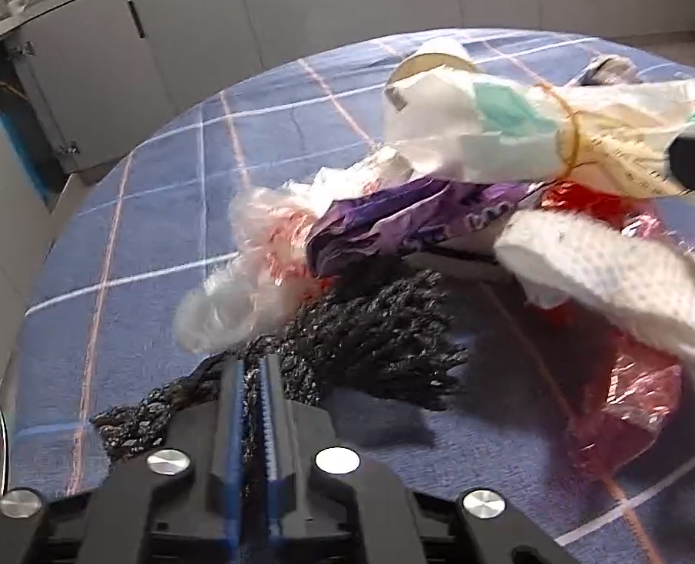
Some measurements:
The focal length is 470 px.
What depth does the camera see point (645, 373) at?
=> 4.6 inches
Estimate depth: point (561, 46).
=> 16.2 inches
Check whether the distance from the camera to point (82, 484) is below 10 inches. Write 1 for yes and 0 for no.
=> 1
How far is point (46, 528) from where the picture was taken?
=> 2.2 inches
